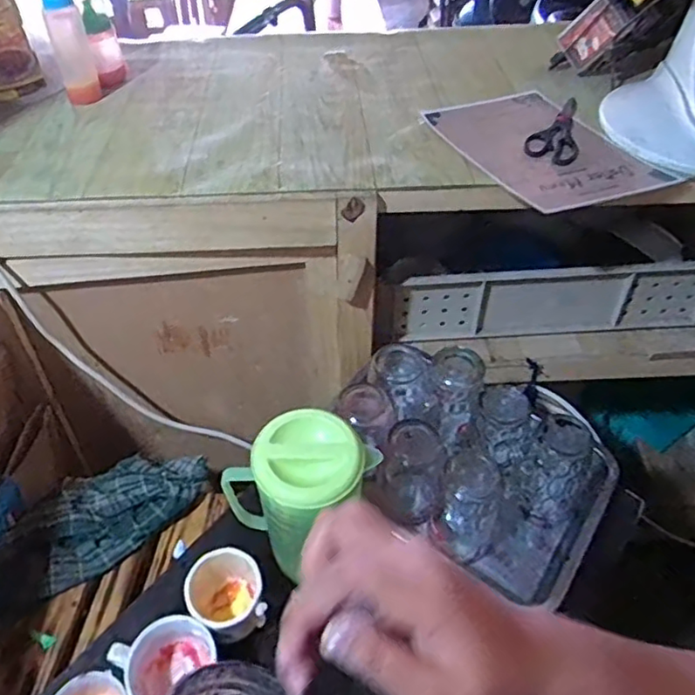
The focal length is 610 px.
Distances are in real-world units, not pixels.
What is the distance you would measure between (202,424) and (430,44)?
2.632 ft

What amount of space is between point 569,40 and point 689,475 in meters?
1.050

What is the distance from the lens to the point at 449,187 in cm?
76.5

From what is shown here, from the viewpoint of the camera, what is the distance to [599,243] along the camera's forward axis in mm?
1081

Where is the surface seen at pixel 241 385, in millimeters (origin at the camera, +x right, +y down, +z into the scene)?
(-183, 60, 1047)

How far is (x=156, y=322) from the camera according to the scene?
0.934 metres

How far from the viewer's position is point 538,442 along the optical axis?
735 millimetres

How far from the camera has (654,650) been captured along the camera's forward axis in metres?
0.381

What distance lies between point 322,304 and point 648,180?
0.474 meters

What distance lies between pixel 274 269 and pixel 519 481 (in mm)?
427

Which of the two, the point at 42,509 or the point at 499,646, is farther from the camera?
the point at 42,509

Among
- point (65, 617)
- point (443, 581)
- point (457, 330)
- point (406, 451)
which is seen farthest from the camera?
point (457, 330)

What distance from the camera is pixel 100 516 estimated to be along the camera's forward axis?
34.78 inches

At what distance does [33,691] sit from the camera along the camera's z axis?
0.760m

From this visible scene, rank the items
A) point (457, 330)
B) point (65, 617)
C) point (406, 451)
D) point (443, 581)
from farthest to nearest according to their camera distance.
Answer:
point (457, 330) → point (65, 617) → point (406, 451) → point (443, 581)

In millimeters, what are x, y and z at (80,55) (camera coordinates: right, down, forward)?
(-430, -470, 915)

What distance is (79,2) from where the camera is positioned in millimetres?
910

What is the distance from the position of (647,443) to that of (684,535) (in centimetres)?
22.4

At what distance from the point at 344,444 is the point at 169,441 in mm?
609

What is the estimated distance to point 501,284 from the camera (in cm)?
97.9

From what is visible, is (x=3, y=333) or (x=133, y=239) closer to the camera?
(x=133, y=239)

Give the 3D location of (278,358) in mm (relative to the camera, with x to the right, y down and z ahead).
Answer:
(-117, 14, 1013)

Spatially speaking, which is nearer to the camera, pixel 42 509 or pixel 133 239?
pixel 133 239
